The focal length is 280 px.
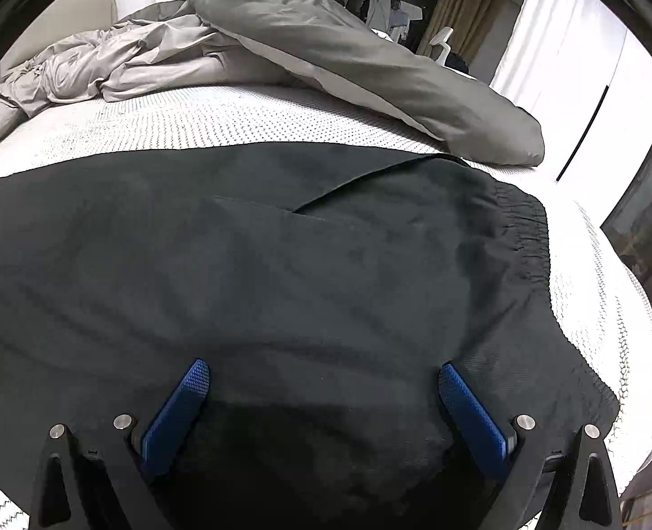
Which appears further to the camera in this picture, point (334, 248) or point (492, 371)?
point (334, 248)

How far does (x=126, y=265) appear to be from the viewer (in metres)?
0.131

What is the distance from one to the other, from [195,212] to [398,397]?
158 millimetres

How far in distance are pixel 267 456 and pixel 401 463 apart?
0.053m

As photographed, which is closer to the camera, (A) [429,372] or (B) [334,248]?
(A) [429,372]

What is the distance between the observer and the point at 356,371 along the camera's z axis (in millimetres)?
112

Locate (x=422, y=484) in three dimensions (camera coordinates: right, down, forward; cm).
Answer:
(4.0, 8.7, 7.9)

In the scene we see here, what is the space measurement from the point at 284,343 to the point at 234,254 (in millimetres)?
59

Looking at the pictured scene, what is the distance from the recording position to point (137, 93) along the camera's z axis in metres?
0.470

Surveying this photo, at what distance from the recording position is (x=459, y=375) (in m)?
0.094

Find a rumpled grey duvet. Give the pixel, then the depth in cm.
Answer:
(357, 58), 37.9 cm

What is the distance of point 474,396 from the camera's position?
80mm

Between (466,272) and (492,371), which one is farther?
(466,272)

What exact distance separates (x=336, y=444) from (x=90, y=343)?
0.130 m

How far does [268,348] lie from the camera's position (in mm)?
115

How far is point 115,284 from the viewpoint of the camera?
122 mm

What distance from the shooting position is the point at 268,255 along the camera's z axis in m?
0.148

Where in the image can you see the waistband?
(524, 228)

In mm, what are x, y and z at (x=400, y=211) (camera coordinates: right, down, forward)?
(53, -38, 188)
